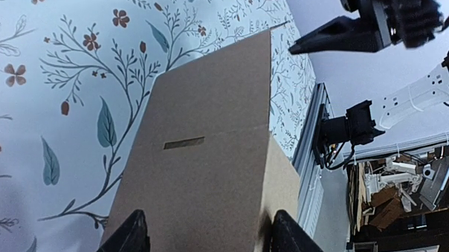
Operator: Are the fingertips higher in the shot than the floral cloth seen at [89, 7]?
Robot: No.
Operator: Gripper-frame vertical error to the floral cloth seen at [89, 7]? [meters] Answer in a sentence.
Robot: The up/down offset of the floral cloth seen at [89, 7] from the tool axis, in the gripper's own frame, is 0.075 meters up.
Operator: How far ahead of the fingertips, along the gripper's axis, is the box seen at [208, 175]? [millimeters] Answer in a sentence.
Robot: In the gripper's forward direction, the gap from the tips to the box seen at [208, 175] measures 26 millimeters.
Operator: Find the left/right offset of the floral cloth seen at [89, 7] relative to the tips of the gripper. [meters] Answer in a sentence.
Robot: For the fingers to line up with the floral cloth seen at [89, 7], the hand should shift 0.087 meters to the left.
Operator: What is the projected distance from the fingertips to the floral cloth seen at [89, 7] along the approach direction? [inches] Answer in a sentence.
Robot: In the gripper's forward direction, the gap from the tips to the floral cloth seen at [89, 7] measures 4.3 inches.
